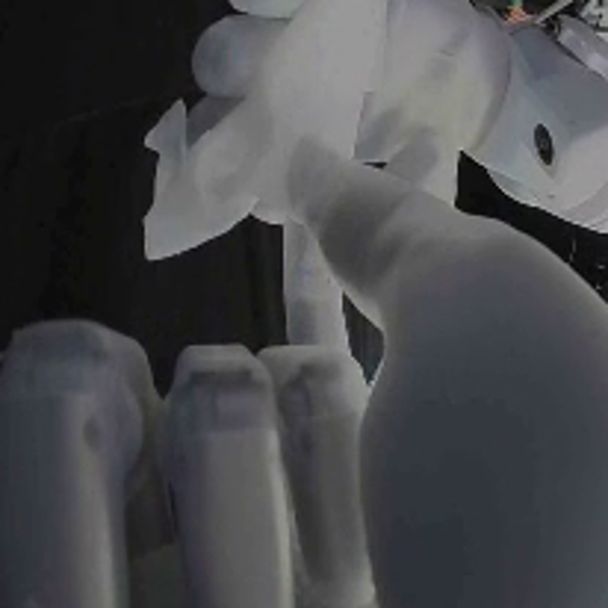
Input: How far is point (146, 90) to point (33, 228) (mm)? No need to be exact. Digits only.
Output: 287
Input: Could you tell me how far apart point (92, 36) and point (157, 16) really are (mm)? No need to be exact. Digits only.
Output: 147
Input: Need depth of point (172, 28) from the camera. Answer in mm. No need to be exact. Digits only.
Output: 706
